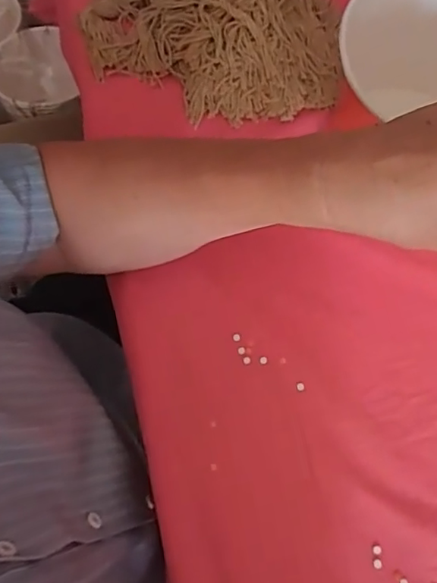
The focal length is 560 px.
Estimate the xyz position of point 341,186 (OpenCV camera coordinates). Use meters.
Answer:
(0.066, -0.057, 0.292)

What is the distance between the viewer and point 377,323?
43.0 centimetres

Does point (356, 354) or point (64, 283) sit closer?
point (356, 354)

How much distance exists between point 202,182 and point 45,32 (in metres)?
0.732

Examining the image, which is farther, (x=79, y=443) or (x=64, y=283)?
(x=64, y=283)

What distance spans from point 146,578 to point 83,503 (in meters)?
0.091

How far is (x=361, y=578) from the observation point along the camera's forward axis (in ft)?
1.264

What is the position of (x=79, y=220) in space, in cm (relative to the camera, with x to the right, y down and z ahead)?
(-9.4, -4.9, 38.0)

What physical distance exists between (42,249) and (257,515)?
0.785ft

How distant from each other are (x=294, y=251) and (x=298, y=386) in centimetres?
10.3

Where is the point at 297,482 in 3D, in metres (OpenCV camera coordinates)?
(0.056, 0.134, 0.406)

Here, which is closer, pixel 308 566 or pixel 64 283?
pixel 308 566

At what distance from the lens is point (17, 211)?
0.361 metres

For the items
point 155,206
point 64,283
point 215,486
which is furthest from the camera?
point 64,283

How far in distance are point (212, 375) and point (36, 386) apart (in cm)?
12.7

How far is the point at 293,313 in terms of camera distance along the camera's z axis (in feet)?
1.416

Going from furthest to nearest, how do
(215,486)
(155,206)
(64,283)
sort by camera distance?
(64,283) → (215,486) → (155,206)

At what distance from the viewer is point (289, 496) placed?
0.404m

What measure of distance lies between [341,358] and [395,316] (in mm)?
55

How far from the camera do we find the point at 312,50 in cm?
49.4

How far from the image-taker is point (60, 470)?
14.42 inches

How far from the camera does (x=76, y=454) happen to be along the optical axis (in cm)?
37.9

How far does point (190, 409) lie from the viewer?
424mm
